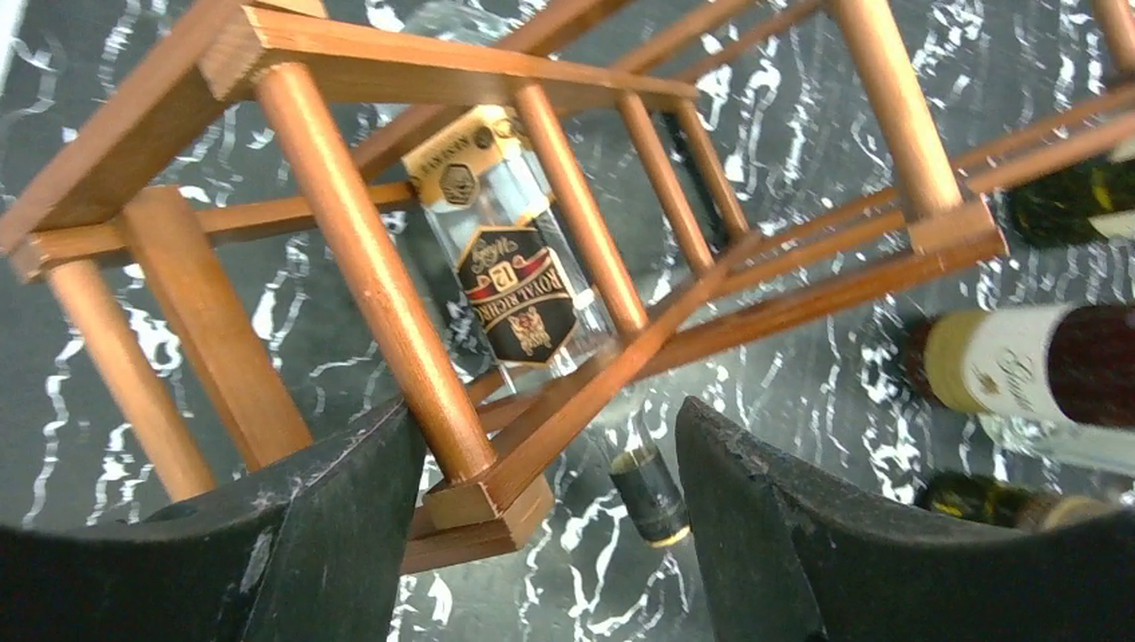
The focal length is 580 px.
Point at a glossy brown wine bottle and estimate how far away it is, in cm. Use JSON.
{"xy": [1033, 361], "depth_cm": 34.5}
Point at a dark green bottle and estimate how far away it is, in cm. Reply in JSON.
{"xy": [1070, 207], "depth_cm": 43.7}
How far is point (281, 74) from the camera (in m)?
0.11
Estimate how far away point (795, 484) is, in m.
0.08
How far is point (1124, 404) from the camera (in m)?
0.32
